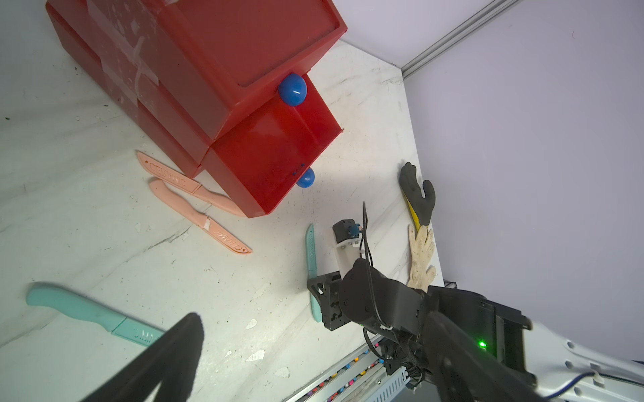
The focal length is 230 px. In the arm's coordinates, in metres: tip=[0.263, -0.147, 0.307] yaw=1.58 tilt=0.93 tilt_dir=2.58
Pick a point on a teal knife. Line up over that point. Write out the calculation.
Teal knife: pixel (70, 303)
Spot straight below the gripper: (196, 284)
Offset right in the picture ≈ -0.123 m
Offset up in the picture ≈ -0.014 m
Picture right, in the arm's axes = (cos(yaw), sin(yaw)) = (cos(1.58), sin(1.58)) = (-0.009, 1.000)
Picture up, in the arm's axes = (-sin(yaw), cos(yaw)) = (-1.000, -0.009)
Move = offset right * picture right + offset up * picture up = -0.123 * (-0.009, 1.000) + (-0.014) * (-1.000, -0.009) = (0.015, -0.123) m
Goal = tip + move = (0.263, -0.147) + (0.015, -0.123) = (0.278, -0.270) m
Length of the move = sqrt(0.015^2 + (-0.123)^2) = 0.124 m
Lined up already (within 0.02 m)? 0.124 >= 0.02, so no
